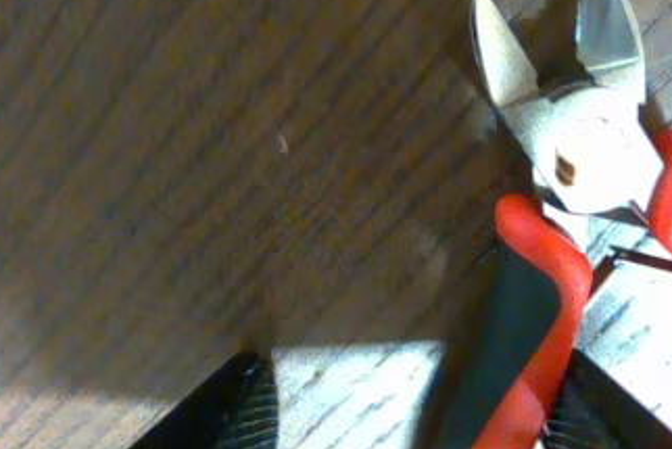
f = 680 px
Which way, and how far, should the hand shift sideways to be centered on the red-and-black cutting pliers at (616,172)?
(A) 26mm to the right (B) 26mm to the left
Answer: A
